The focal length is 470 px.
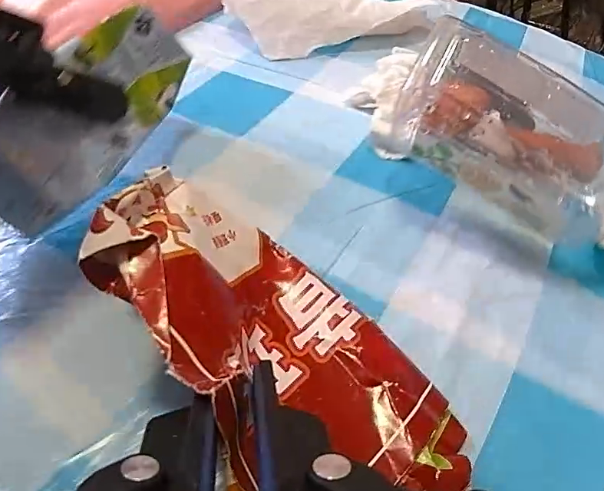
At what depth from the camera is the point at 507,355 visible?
16.6cm

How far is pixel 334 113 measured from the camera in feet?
0.87

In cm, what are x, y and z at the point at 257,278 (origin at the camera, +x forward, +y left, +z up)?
(13.8, 1.3, -1.0)

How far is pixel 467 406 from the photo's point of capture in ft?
0.50

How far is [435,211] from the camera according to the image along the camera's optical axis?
215 millimetres

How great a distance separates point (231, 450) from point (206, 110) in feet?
0.70

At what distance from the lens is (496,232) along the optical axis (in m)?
0.21

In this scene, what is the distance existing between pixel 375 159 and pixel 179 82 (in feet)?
0.36

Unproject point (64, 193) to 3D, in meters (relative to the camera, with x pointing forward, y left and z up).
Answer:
(0.166, 0.091, 0.021)

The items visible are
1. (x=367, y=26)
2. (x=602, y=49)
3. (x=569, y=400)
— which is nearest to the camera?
(x=569, y=400)

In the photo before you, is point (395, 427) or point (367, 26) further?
point (367, 26)

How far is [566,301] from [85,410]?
0.20 m

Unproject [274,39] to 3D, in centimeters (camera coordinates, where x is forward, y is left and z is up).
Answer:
(30.6, 1.6, 14.3)

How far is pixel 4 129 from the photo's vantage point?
14.1 centimetres

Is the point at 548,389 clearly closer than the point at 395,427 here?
No

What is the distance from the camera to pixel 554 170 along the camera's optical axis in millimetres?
166

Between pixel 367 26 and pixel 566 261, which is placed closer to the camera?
pixel 566 261

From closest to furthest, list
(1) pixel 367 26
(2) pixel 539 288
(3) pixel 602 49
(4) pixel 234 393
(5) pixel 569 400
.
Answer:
(4) pixel 234 393
(5) pixel 569 400
(2) pixel 539 288
(1) pixel 367 26
(3) pixel 602 49

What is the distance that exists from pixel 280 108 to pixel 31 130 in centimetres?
15.1

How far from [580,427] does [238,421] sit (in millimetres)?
128

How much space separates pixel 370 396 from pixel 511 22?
1.270 ft

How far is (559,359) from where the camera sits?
163 mm

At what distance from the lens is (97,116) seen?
0.17m
